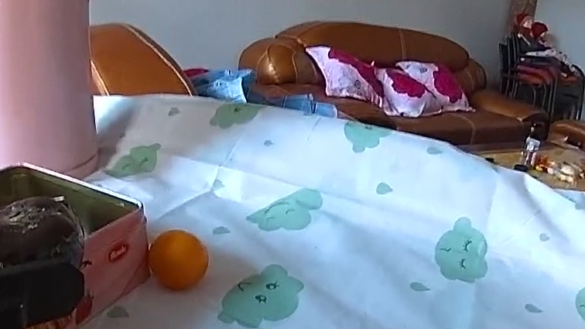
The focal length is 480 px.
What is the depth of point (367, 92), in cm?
245.0
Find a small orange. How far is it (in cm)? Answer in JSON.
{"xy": [176, 255], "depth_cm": 27.8}
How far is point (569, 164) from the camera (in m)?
1.833
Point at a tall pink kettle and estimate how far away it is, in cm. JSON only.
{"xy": [25, 107], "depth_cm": 36.4}
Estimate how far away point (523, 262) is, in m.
0.347
